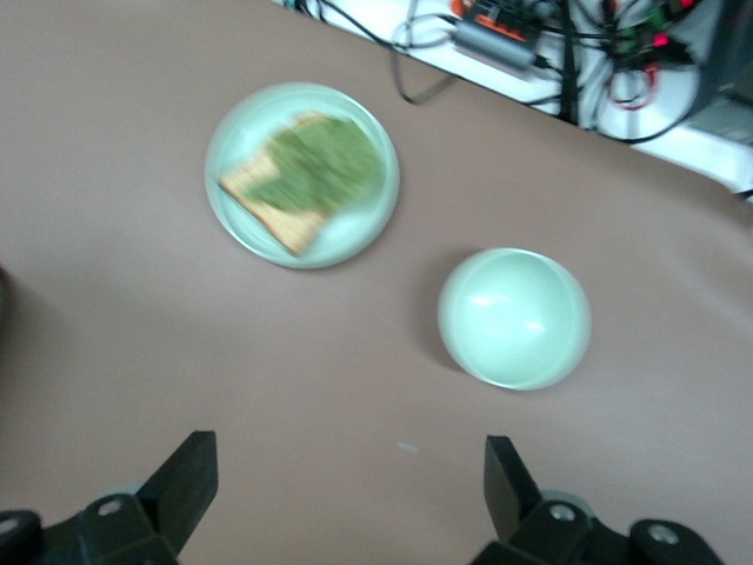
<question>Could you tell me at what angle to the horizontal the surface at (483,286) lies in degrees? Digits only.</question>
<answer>31</answer>
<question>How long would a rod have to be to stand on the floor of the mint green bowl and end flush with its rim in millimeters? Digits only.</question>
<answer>35</answer>
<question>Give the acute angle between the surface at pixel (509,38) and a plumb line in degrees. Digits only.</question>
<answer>88</answer>
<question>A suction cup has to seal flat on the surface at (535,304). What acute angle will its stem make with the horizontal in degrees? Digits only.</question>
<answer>62</answer>
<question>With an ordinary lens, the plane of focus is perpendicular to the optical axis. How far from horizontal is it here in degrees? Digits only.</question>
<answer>7</answer>
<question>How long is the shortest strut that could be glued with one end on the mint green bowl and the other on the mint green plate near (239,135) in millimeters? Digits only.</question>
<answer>89</answer>
